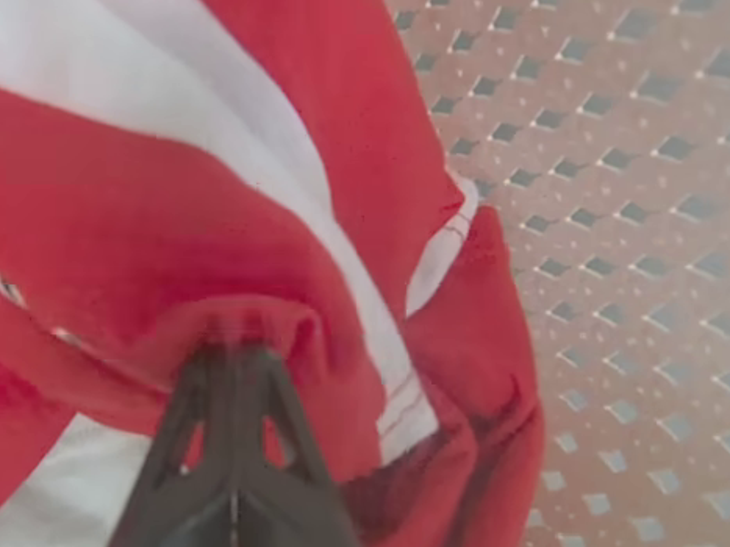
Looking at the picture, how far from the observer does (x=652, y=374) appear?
20.6 cm

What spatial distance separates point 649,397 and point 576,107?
7.6 cm

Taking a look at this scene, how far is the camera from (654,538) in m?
0.193

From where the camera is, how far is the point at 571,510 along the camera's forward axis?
0.215 m

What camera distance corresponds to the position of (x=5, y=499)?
0.401 feet

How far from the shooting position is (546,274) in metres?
0.233

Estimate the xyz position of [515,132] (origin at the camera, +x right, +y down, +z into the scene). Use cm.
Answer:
(4.1, -3.9, 22.6)

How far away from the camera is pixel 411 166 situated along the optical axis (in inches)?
7.11

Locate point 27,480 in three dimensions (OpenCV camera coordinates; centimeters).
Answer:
(-6.0, 3.7, 12.8)

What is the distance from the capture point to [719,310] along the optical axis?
0.610 feet

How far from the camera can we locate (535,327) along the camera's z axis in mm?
241

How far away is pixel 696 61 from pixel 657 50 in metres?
0.010

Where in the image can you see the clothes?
[5, 191]
